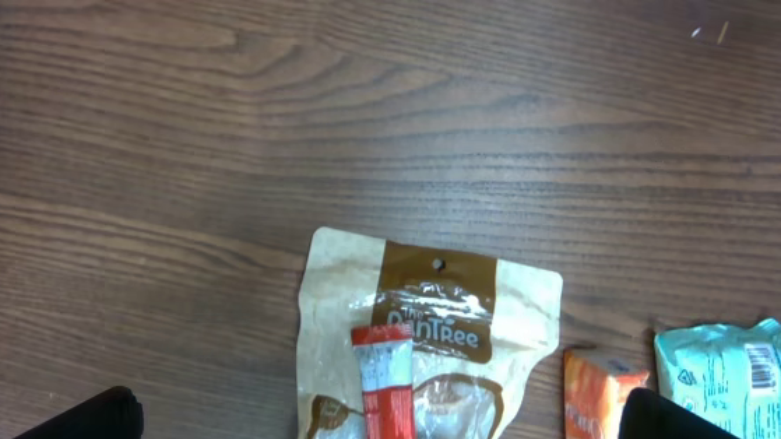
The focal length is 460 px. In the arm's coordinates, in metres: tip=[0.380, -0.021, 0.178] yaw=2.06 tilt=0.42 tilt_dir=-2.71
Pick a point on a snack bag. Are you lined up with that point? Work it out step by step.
Snack bag: pixel (474, 301)
Spot straight below the gripper: (366, 302)
Gap right in the picture ≈ 0.063 m
Gap up in the picture ≈ 0.001 m
Picture right, in the arm's axes = (cos(yaw), sin(yaw)) = (cos(2.06), sin(2.06)) = (-0.470, 0.883)
Picture up, in the arm's axes = (-sin(yaw), cos(yaw)) = (-0.883, -0.470)
Move = gap right · picture right + gap up · picture up = 0.063 · (-0.470, 0.883) + 0.001 · (-0.883, -0.470) = (-0.030, 0.055) m
Goal = tip + move = (0.380, -0.021) + (-0.030, 0.055) = (0.350, 0.034) m
Distance to move = √((-0.030)² + 0.055²) = 0.063 m
Lined up (within 0.02 m)? 0.063 ≥ 0.02, so no
